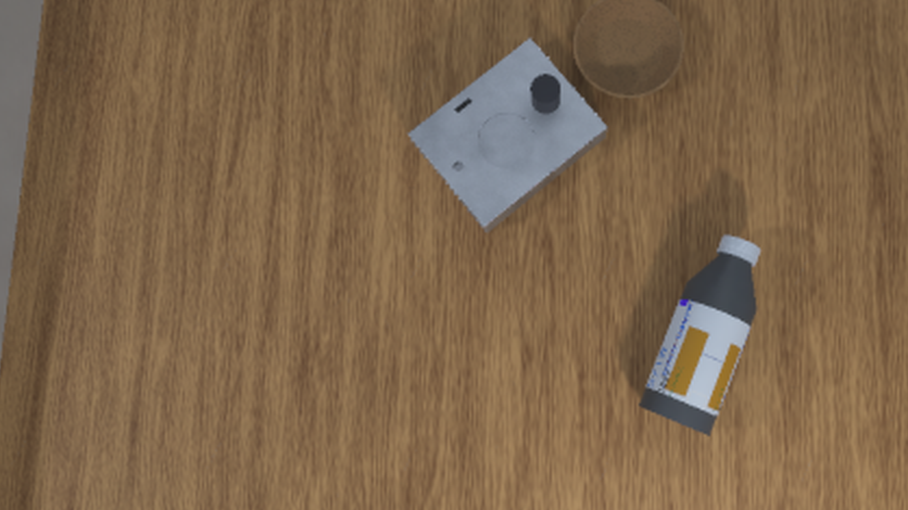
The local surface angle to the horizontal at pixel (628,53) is 0 degrees.
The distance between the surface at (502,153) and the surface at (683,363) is 20.8 cm.
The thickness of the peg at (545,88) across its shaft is 2.3 cm.
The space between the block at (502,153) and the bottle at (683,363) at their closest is 12.0 cm.
